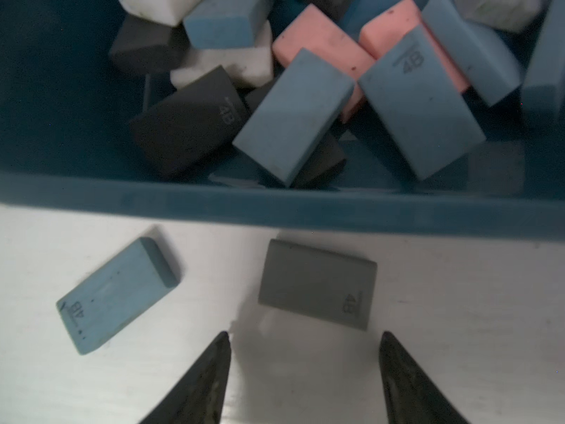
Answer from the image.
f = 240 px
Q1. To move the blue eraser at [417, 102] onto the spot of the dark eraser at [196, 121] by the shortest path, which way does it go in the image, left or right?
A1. left

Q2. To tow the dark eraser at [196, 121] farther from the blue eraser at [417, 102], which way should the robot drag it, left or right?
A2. left

